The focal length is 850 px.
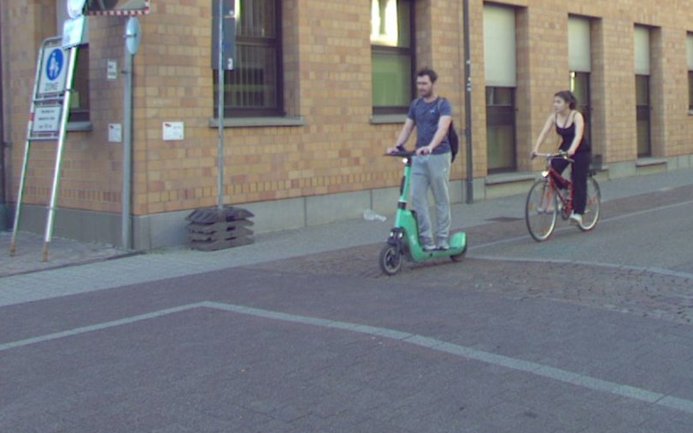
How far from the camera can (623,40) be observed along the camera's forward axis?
1879 cm

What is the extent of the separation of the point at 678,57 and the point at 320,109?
12.6 m

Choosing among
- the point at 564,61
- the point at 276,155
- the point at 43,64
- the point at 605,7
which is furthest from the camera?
the point at 605,7

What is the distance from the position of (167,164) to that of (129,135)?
592 mm

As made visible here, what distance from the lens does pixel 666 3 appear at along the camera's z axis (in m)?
20.3

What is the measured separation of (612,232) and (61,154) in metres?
6.60

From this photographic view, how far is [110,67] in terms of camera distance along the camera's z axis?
10458 mm

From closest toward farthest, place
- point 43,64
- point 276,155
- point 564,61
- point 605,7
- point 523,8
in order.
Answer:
1. point 43,64
2. point 276,155
3. point 523,8
4. point 564,61
5. point 605,7

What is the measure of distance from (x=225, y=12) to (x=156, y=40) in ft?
2.90

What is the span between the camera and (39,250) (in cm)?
1091

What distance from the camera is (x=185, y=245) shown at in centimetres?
1073

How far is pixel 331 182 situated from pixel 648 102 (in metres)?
11.4

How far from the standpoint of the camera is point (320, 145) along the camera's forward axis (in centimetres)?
1229

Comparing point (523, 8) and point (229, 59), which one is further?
point (523, 8)

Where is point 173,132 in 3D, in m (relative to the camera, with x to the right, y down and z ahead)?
(-2.12, -1.01, 10.50)

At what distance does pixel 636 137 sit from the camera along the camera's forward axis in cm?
1933

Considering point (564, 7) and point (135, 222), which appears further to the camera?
point (564, 7)

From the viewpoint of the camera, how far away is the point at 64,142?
1147cm

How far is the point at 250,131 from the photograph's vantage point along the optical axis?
1136cm

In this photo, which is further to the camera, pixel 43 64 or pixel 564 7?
pixel 564 7

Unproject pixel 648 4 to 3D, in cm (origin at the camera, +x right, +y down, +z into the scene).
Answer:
(718, -487, 1958)

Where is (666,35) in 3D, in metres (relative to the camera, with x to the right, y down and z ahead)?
(7.90, -4.32, 20.38)

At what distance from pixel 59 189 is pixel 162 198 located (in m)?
2.02
